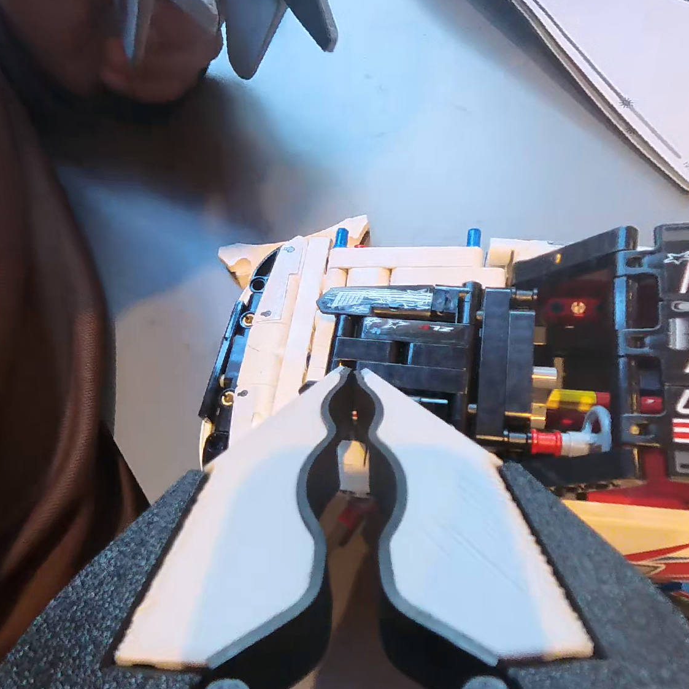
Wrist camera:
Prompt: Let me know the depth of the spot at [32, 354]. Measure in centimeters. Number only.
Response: 21

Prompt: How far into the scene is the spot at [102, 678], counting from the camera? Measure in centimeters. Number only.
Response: 6

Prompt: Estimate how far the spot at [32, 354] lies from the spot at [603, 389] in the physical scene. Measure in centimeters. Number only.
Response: 22

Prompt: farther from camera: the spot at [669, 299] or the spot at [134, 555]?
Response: spot at [669, 299]

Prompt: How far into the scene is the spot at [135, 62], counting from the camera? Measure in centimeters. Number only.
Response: 23

